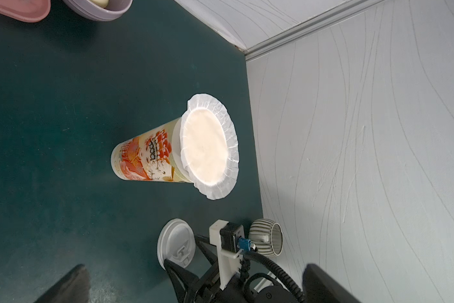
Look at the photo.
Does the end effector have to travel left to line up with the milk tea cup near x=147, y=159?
Yes.
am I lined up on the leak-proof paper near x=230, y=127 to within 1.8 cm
No.
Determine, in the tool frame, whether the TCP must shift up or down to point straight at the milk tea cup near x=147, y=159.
Down.
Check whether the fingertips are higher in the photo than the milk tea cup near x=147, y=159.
No.
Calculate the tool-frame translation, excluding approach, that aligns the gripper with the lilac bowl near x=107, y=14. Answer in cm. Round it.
Left 12 cm, then up 12 cm.
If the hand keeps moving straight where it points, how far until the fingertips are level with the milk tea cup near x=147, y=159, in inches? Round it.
7 in.
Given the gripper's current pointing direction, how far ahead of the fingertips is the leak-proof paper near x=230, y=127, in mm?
201 mm.
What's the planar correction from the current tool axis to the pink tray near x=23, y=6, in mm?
Left 212 mm, then up 124 mm.
